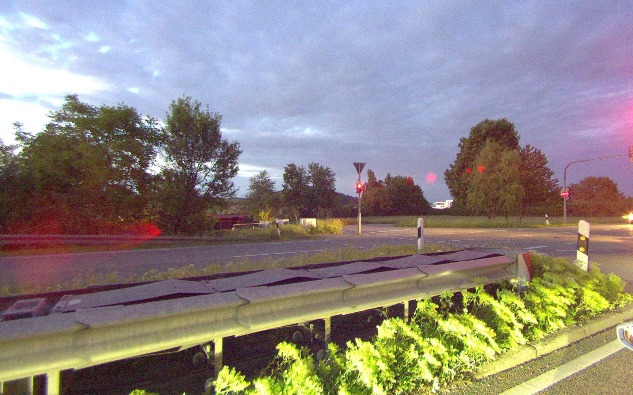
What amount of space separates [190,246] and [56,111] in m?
9.01

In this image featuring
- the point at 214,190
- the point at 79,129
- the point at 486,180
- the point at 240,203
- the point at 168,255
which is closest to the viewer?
the point at 168,255

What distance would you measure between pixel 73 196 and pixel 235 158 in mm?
7578

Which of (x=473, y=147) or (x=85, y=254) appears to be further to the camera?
(x=473, y=147)

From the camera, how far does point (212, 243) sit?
13993 mm

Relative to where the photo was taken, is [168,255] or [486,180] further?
[486,180]

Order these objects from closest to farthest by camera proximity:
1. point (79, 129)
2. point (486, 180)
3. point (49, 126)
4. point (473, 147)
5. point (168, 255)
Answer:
point (168, 255), point (79, 129), point (49, 126), point (486, 180), point (473, 147)

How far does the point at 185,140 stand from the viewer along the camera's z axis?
15186 millimetres

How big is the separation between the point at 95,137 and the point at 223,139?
5572 millimetres

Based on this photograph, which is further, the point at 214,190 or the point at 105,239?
the point at 214,190

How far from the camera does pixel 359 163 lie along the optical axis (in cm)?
2065

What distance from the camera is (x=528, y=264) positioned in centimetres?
492

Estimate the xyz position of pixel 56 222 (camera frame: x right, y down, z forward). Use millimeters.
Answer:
(-11635, 1087, 14725)

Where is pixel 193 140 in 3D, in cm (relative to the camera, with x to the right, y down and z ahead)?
(-606, -268, 1623)

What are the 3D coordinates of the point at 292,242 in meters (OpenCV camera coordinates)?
(-1.09, 1.99, 15.12)

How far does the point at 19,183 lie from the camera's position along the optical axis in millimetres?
14156

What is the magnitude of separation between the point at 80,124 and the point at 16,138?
4207 millimetres

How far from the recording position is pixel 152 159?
1521 centimetres

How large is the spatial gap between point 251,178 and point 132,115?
198 ft

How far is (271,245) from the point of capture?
1370cm

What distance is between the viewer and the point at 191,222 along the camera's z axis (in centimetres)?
1698

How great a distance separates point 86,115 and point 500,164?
3366 centimetres

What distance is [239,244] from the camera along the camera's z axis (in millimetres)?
14131
